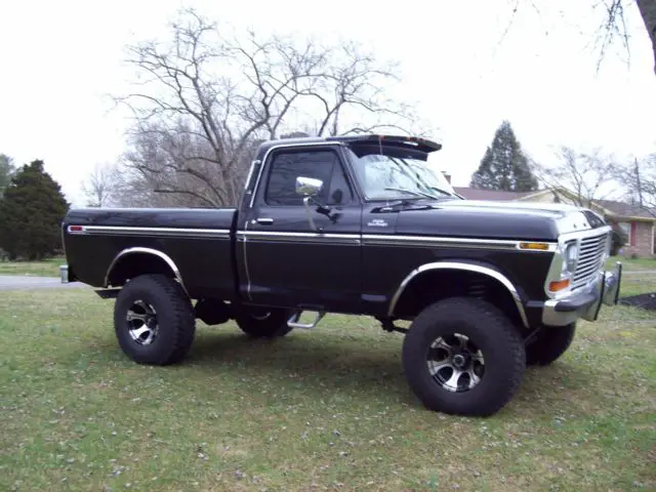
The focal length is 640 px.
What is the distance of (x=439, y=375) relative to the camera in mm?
4891

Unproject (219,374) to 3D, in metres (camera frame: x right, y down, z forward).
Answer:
(-1.01, 1.20, 6.01)

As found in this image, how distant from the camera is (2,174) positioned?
55.6 metres

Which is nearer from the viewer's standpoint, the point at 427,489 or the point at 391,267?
the point at 427,489

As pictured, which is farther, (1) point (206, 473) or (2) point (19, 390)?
(2) point (19, 390)

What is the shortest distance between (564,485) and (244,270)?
3.15 m

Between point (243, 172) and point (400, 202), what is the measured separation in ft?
78.1

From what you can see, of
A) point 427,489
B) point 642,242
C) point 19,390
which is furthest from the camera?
point 642,242

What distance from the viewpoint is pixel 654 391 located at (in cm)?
546

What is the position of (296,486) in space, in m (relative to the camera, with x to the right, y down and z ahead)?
(-0.19, 1.43, 3.81)

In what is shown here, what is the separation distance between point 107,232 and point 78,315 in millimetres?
3369

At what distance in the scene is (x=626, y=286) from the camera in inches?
597

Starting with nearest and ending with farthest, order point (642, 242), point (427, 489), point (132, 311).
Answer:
point (427, 489) → point (132, 311) → point (642, 242)

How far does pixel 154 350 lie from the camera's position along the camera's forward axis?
615 centimetres

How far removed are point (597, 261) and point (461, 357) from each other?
153 centimetres

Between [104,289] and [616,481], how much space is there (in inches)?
208

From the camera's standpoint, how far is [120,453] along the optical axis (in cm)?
417

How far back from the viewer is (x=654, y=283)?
54.1 ft

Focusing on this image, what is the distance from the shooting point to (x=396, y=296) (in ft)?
16.5

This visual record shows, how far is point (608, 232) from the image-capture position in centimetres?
565

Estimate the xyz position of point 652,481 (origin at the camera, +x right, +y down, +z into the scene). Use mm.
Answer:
(1917, 1390, 3795)

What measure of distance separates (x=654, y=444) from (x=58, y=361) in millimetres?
5253

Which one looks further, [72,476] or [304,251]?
[304,251]
